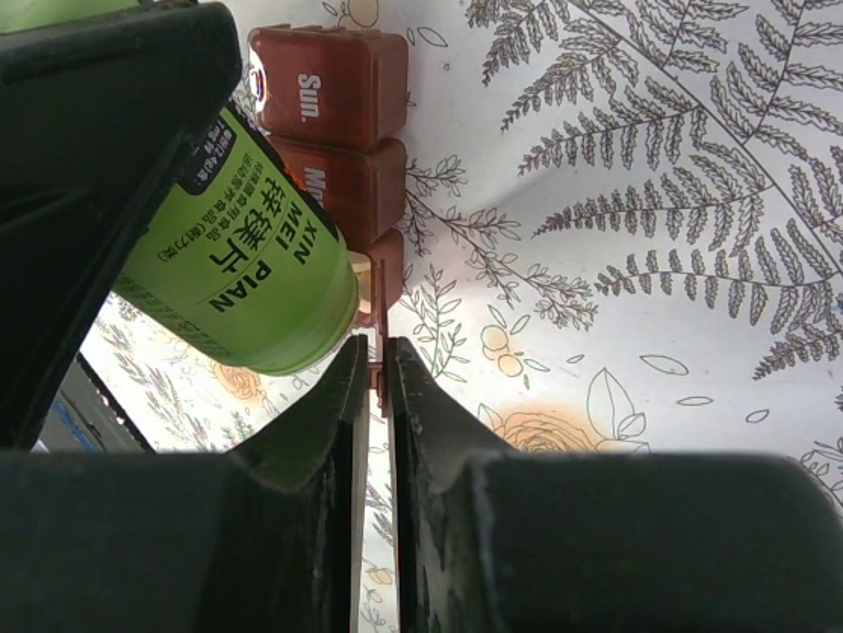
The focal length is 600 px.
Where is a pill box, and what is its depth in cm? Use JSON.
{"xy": [332, 85], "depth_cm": 15.1}
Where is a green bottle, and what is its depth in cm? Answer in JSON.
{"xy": [233, 262], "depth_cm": 12.5}
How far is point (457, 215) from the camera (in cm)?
17.6
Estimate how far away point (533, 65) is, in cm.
14.7
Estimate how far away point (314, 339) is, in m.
0.149
